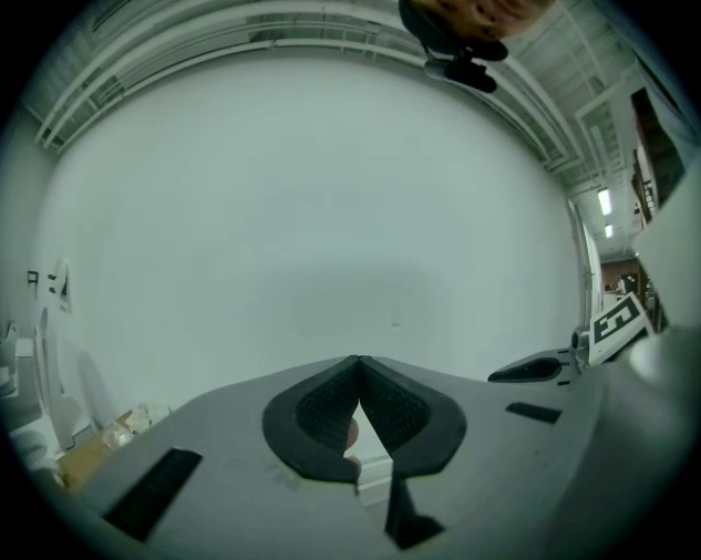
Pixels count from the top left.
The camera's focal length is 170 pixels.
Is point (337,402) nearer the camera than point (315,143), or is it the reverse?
I'd say point (337,402).
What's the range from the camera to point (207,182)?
I'd estimate 370 mm.
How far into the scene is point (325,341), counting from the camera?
That's 406 mm.
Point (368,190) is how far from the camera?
The depth is 464 mm.
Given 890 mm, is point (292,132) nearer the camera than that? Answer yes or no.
yes
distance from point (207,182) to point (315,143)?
I get 361 mm.
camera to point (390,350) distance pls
I'd estimate 436 mm.
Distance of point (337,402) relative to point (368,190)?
About 514 mm apart.
